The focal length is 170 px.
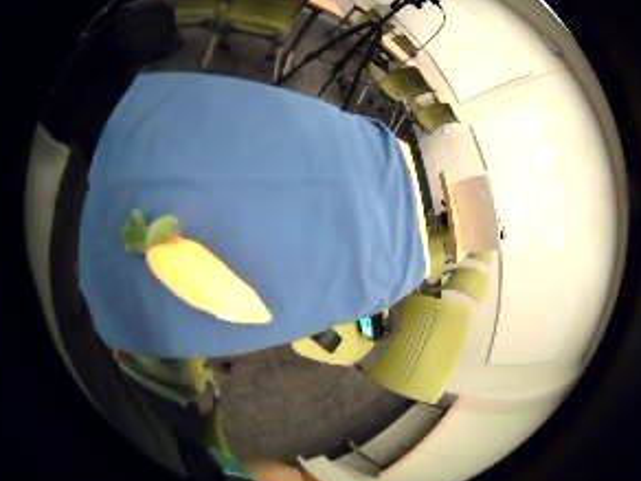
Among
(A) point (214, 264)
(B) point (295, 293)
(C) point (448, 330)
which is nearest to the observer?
(A) point (214, 264)

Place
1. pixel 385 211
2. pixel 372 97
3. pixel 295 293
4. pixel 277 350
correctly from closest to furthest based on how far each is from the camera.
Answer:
pixel 295 293 < pixel 385 211 < pixel 277 350 < pixel 372 97

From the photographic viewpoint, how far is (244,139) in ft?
0.706

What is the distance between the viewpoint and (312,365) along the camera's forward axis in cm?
109.7

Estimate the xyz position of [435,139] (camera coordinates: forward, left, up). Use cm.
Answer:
(176.3, -162.0, 141.0)

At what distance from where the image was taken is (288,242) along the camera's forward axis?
0.242 metres

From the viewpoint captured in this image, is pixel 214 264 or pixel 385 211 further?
pixel 385 211

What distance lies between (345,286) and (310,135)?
0.948ft

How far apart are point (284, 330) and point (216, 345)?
0.326ft

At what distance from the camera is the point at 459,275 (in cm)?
102.6

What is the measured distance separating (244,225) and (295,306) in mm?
138

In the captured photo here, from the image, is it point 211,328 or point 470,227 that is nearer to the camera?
point 211,328

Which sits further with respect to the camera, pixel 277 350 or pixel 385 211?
pixel 277 350

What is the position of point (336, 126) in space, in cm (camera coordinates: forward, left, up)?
(31.7, -3.6, 25.2)

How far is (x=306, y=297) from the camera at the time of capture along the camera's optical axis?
249 mm

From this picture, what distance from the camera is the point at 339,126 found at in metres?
0.320

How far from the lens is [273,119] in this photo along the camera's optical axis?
0.241m

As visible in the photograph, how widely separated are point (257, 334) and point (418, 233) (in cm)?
44.7

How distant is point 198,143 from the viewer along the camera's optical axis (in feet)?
0.583

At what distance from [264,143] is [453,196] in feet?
3.185

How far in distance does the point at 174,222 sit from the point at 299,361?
4.246 feet

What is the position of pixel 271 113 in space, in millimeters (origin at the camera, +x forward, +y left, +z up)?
(239, 89, 225)

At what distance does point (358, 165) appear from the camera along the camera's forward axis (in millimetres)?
335
